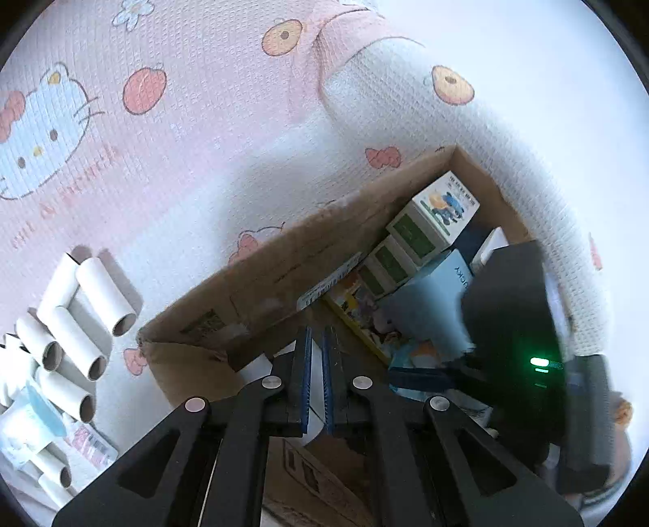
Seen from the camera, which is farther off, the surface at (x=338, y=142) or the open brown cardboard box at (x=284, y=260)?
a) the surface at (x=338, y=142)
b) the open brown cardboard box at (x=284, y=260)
a
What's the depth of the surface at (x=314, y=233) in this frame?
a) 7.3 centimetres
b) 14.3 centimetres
b
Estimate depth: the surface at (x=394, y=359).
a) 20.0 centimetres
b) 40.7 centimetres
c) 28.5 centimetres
c
